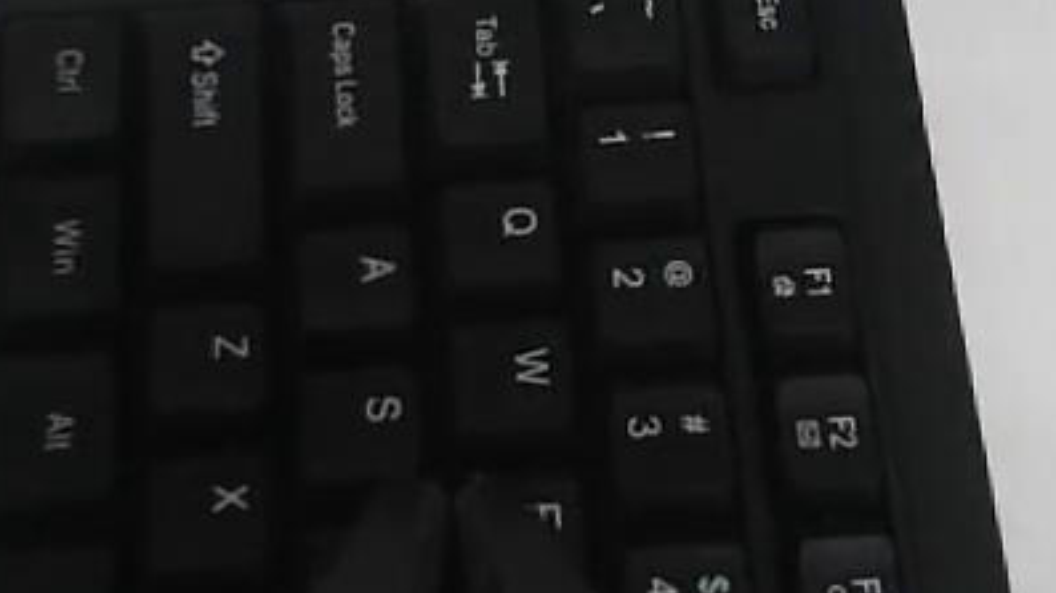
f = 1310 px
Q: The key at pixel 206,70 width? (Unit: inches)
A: About 0.6 in.
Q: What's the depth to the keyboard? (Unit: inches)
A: About 6.6 in.
